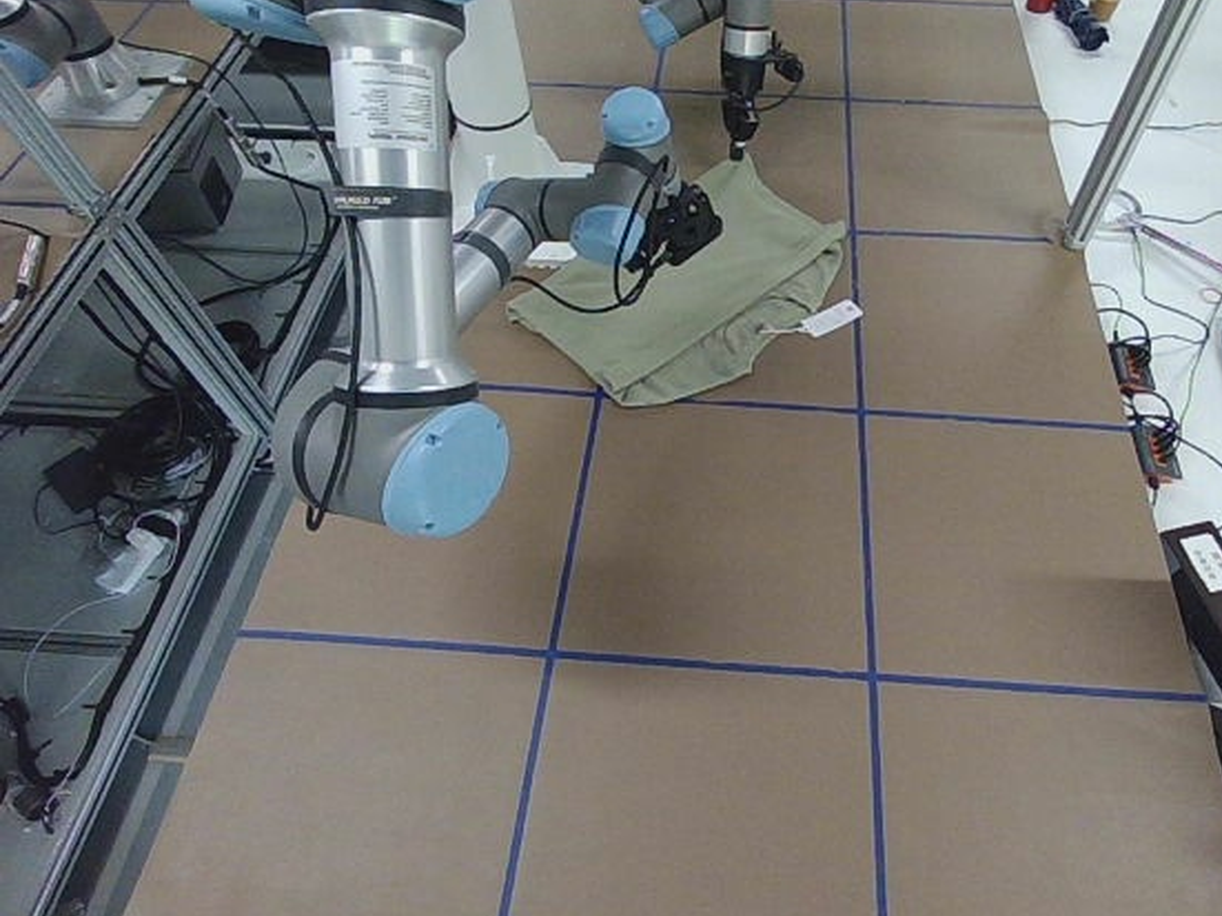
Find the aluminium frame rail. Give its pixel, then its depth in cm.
(107, 214), 154.3 cm
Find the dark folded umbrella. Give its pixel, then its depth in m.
(1070, 7), 2.038 m
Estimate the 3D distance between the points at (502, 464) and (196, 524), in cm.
158.6
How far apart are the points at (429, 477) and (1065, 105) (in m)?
1.771
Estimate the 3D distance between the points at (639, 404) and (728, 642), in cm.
38.6
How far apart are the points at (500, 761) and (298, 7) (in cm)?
78.6
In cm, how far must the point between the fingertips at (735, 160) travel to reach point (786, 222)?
16.1
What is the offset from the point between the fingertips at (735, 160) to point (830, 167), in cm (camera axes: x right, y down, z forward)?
18.5, -0.4, 5.2
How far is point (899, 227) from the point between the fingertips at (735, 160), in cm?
32.6
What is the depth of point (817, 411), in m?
1.234
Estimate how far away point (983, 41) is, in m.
1.841
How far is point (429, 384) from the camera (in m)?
0.657
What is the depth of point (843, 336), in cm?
132.0
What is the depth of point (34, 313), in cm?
139.3
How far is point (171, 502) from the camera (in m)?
1.938
